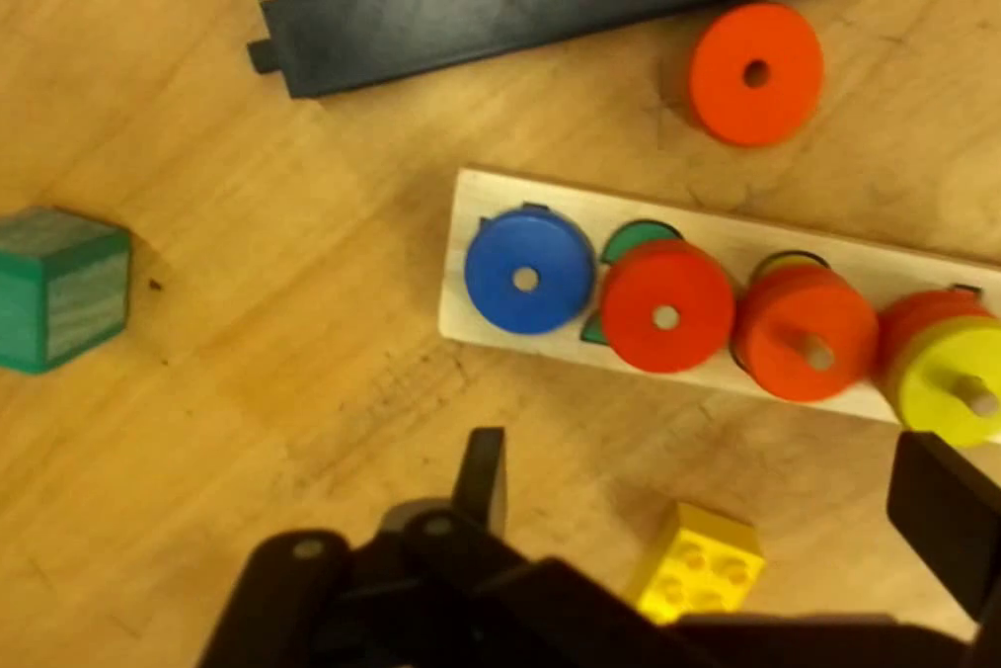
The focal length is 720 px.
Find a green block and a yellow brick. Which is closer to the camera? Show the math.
Green block: at (37, 292), depth ~ 19.8 cm
Yellow brick: at (705, 574), depth ~ 25.3 cm
Comparison: 19.8 < 25.3
Closer: green block
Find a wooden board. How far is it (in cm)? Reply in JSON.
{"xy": [869, 269], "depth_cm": 21.6}
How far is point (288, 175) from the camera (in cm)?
22.3
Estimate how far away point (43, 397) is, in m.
0.258
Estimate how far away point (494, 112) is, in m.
0.214
